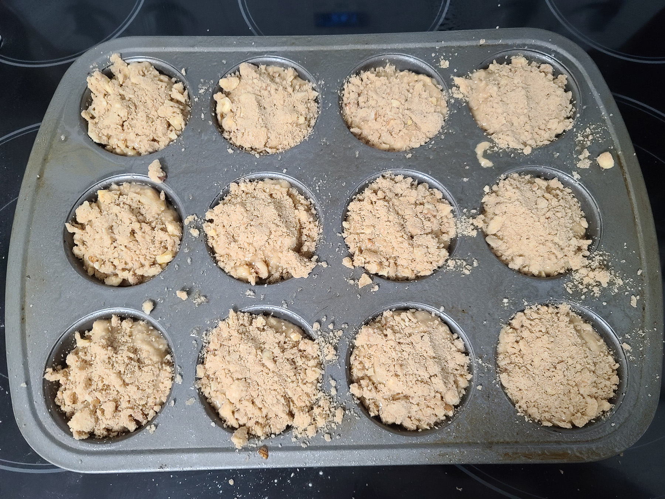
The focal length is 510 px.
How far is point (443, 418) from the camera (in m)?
0.281
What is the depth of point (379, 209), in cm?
30.0
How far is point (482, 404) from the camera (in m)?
0.280
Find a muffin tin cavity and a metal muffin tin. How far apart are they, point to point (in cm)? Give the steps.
Muffin tin cavity: pixel (62, 361), depth ~ 29.4 cm
Metal muffin tin: pixel (327, 289), depth ~ 29.2 cm
Difference in the image plane ~ 15.8 cm
Depth difference = 29.4 - 29.2 = 0.2 cm
Distance = sqrt(difference in the image plane**2 + depth difference**2) = sqrt(15.8**2 + 0.2**2) = 15.8 cm
